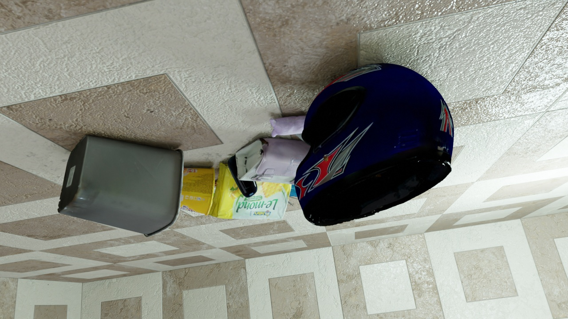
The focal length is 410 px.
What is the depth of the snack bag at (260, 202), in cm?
118.6
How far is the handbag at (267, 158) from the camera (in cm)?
106.1
